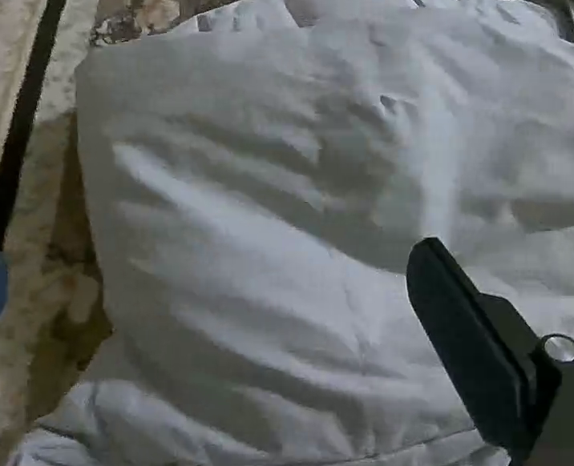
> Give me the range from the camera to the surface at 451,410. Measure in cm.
Along the camera's viewing axis, the surface at 451,410 is 17.6 centimeters out.
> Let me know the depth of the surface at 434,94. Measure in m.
The surface at 434,94 lies at roughly 0.190 meters from the camera.
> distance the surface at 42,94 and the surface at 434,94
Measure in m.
The surface at 434,94 lies at a distance from the surface at 42,94 of about 0.247 meters.
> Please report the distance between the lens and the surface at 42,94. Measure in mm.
The surface at 42,94 lies at roughly 291 millimeters from the camera.
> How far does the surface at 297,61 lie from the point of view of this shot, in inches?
The surface at 297,61 appears at a camera distance of 7.6 inches.
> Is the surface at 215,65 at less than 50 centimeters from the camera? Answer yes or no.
yes
